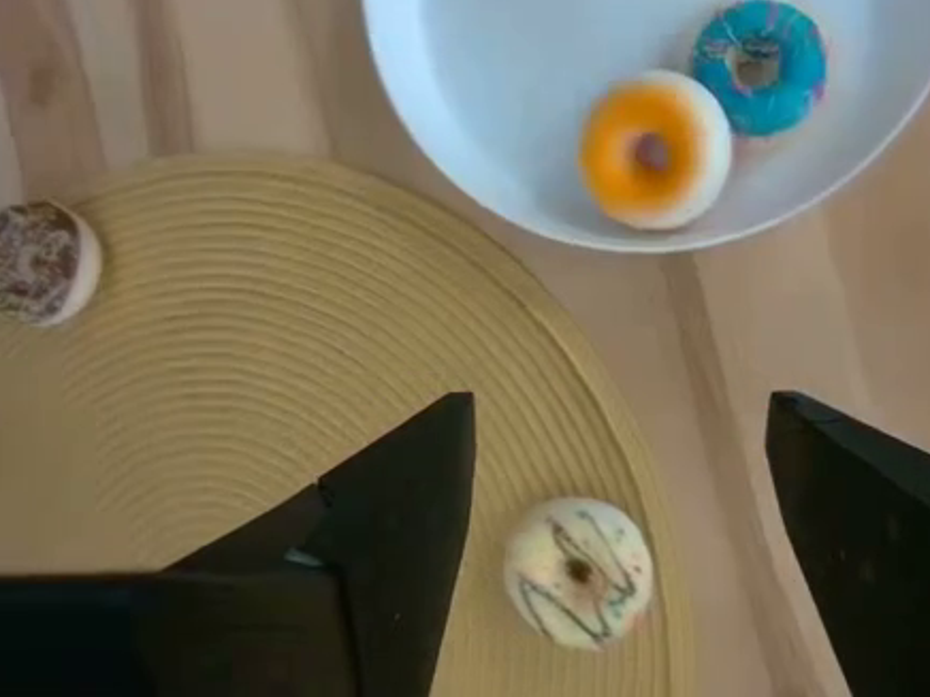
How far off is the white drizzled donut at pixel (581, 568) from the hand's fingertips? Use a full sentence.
Measured from the fingertips, the white drizzled donut at pixel (581, 568) is 13.5 cm away.
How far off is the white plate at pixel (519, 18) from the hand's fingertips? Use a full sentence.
Measured from the fingertips, the white plate at pixel (519, 18) is 18.9 cm away.
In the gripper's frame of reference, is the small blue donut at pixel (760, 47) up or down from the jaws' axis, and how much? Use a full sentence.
For the arm to point straight at the small blue donut at pixel (760, 47), its up/down shift in the gripper's own frame is 5.7 cm up.
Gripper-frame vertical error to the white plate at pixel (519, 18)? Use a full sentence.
The gripper's vertical error to the white plate at pixel (519, 18), expressed in its own frame, is 6.7 cm up.
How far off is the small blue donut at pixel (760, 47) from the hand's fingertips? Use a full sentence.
Measured from the fingertips, the small blue donut at pixel (760, 47) is 15.6 cm away.
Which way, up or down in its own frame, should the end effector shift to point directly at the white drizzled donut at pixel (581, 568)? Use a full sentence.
For pointing at the white drizzled donut at pixel (581, 568), the required vertical shift in the gripper frame is down.
